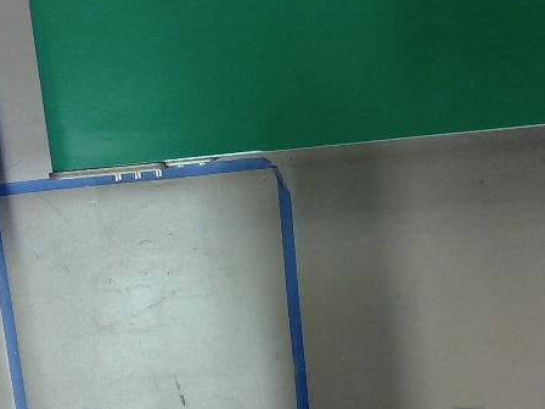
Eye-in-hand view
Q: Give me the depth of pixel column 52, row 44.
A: roughly 37.5 cm
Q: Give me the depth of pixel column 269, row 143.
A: roughly 38.9 cm
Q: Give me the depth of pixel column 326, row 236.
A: roughly 46.6 cm
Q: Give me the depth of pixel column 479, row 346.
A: roughly 48.3 cm
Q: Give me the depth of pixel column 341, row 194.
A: roughly 46.3 cm
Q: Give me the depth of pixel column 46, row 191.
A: roughly 45.0 cm
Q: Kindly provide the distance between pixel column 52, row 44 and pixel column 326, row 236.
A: roughly 25.1 cm
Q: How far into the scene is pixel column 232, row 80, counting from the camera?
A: roughly 38.5 cm
